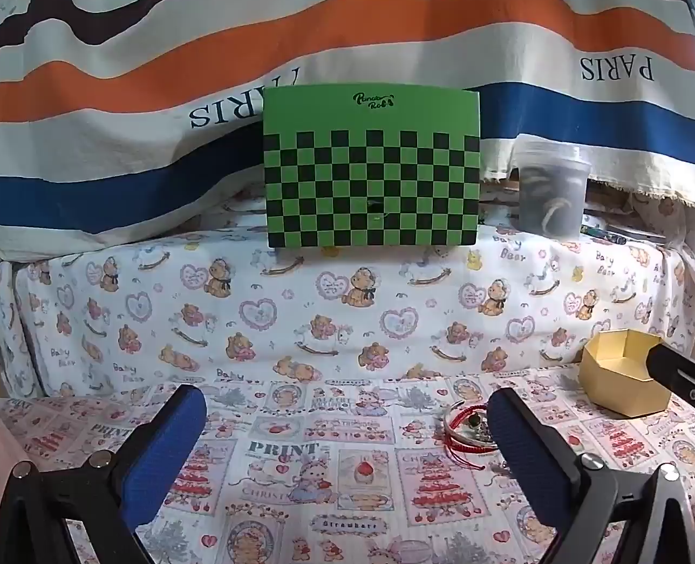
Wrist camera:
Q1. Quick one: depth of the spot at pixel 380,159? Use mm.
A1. 241

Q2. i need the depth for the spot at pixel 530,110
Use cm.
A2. 30

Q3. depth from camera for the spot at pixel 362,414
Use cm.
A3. 27

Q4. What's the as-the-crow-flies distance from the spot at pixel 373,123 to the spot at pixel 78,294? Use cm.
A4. 36

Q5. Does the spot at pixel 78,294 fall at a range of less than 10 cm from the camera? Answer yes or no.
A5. No.

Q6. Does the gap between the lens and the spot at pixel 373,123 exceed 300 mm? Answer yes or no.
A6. No.

